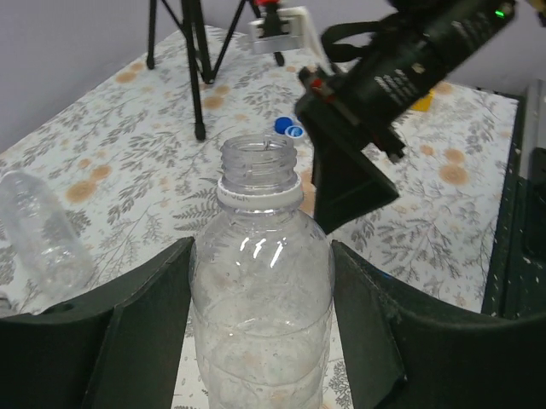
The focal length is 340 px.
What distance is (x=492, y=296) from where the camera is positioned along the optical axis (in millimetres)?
366

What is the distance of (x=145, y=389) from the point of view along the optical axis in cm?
9.0

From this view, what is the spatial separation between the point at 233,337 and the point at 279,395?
0.030 meters

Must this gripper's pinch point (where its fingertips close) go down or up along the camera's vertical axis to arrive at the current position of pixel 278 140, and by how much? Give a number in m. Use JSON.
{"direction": "up", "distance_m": 0.040}

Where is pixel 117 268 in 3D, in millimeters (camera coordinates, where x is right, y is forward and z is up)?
(-178, 398, -73)

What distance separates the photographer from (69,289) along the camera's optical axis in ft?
1.251

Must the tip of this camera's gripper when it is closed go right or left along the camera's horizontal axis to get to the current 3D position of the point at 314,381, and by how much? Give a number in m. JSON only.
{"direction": "right", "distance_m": 0.021}

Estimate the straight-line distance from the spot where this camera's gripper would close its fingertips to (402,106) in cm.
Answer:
16.9

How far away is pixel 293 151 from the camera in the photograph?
112 mm

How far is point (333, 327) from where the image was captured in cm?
34.8

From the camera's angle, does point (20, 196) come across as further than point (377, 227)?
Yes

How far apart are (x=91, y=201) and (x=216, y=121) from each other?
0.231 m

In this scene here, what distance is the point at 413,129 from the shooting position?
53.2cm

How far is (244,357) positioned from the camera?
0.122 meters

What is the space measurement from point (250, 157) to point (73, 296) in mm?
367

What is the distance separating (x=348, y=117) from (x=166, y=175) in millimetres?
319

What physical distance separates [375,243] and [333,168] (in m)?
0.198

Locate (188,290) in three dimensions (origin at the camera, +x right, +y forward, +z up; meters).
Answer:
(-0.031, 0.134, -0.033)

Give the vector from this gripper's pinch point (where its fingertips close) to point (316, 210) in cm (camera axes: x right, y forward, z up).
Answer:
(4.3, 12.4, 1.6)

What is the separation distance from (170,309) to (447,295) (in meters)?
0.350

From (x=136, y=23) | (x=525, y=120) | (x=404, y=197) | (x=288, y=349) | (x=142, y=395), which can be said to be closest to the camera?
(x=142, y=395)

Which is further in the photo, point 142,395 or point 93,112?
point 93,112

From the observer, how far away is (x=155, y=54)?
701 mm

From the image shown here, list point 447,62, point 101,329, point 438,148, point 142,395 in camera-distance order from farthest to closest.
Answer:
point 438,148 > point 447,62 > point 142,395 > point 101,329

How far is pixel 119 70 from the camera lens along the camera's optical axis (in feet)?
2.232

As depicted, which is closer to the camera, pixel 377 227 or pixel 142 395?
pixel 142 395

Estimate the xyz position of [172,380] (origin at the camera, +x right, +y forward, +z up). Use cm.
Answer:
(-3.2, 11.5, -6.0)
